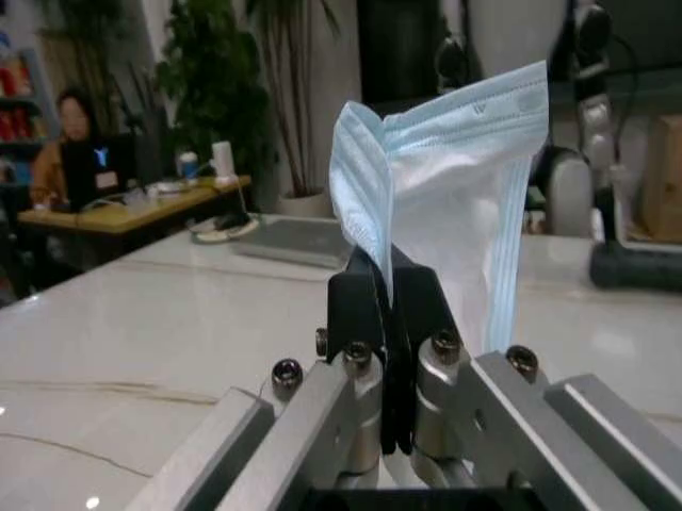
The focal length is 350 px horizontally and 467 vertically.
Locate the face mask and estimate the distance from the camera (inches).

(448, 201), 5.7 inches

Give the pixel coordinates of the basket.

Not in frame

